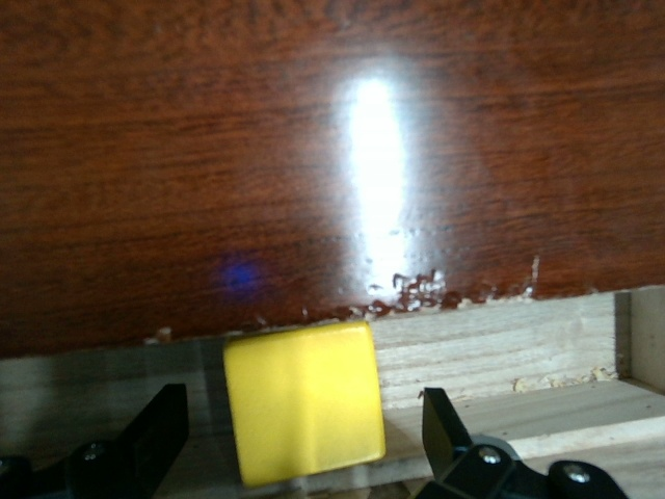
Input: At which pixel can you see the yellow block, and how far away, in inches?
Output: <302, 401>, 5.2 inches
